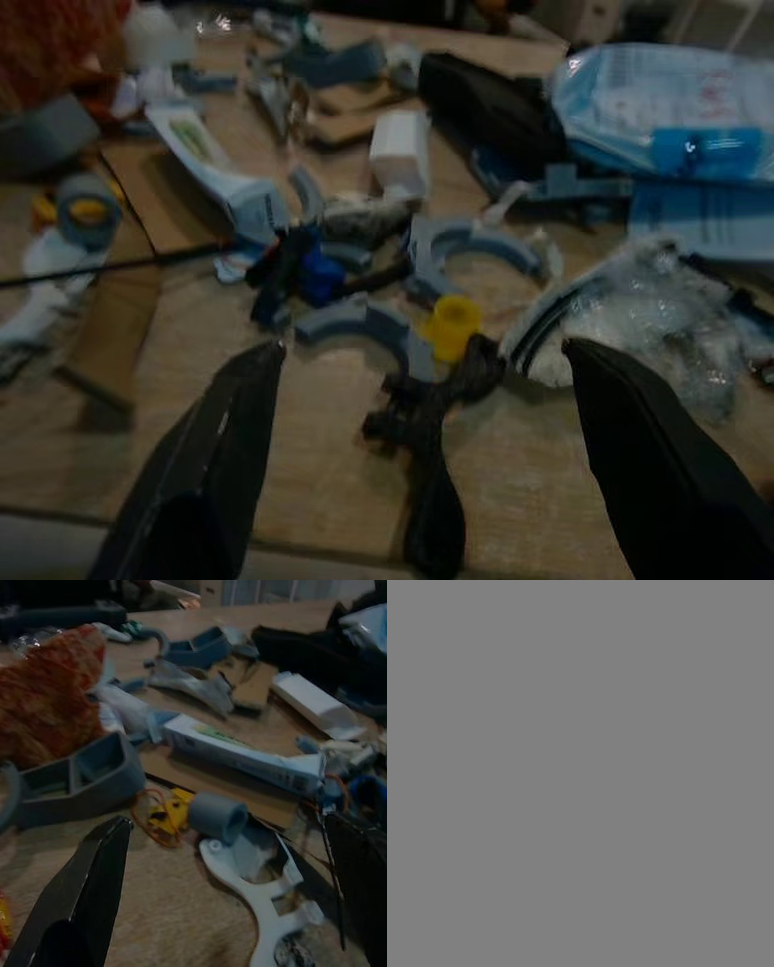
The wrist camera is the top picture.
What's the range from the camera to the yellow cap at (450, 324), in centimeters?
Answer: Roughly 21.8 centimeters.
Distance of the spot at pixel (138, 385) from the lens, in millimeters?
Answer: Roughly 192 millimeters.
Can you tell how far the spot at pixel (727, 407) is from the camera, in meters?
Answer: Roughly 0.208 meters.
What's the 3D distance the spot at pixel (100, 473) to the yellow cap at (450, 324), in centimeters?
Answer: Roughly 14.1 centimeters.
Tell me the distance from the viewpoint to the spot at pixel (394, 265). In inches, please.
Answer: Roughly 9.7 inches.
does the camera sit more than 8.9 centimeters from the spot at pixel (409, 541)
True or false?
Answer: True.
